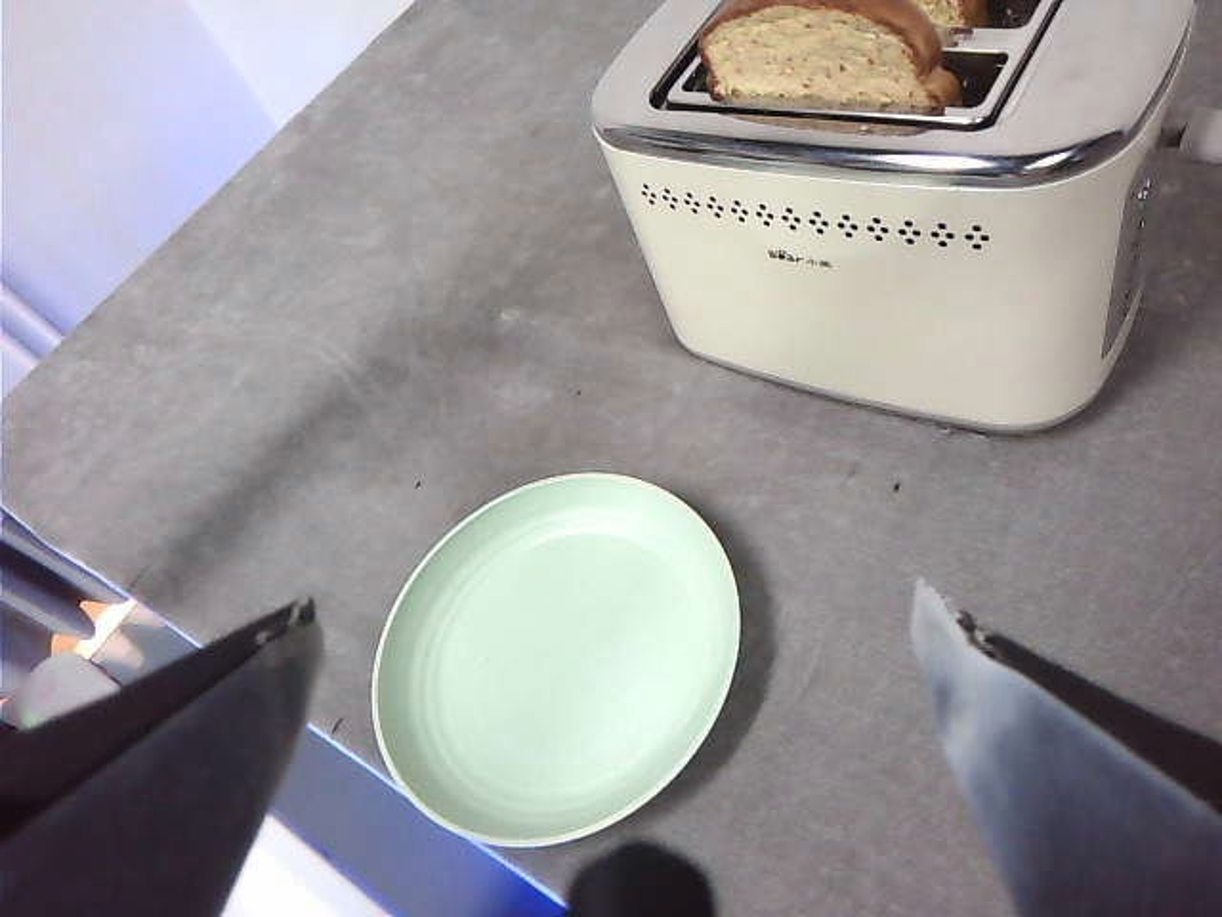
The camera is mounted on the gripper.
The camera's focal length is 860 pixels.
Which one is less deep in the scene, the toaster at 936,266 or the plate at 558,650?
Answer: Should be the toaster.
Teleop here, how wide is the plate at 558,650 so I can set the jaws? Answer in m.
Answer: 0.194 m
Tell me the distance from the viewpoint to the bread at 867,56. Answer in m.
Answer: Maybe 0.342 m.
